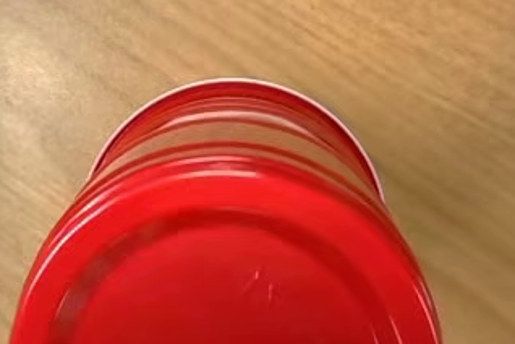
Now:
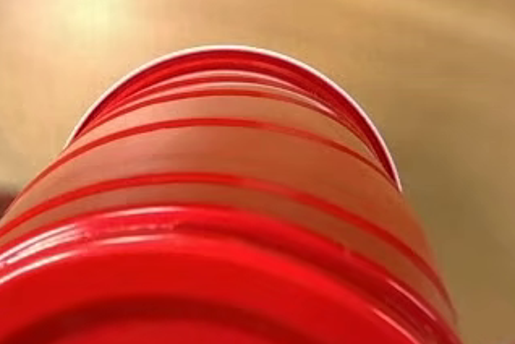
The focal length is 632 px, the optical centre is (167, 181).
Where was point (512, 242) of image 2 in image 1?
out of view
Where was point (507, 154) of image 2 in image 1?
out of view
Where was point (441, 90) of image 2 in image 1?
out of view
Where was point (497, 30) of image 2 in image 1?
out of view
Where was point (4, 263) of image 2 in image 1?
moved
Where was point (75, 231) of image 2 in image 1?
moved
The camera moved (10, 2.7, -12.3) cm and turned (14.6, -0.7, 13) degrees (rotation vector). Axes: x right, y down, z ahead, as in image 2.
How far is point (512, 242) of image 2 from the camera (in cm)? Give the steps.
In image 1: out of view, so can't triangulate
Estimated depth ≈ 28.5 cm
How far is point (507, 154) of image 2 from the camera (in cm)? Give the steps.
In image 1: out of view, so can't triangulate
Estimated depth ≈ 29.0 cm
